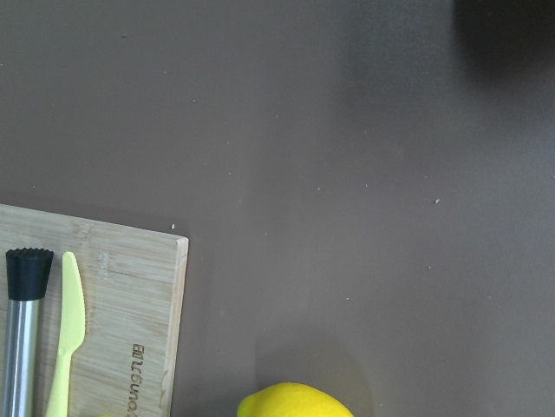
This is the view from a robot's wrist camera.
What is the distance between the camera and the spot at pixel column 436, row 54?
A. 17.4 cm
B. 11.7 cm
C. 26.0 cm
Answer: C
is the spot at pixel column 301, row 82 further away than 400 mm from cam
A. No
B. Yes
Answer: A
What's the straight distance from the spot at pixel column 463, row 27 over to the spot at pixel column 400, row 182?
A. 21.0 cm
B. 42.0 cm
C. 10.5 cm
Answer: C
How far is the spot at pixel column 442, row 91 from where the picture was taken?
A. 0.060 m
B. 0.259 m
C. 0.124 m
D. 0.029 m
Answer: B
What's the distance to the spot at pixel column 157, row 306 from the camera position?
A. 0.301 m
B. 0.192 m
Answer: A
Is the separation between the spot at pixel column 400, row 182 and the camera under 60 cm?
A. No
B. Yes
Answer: B
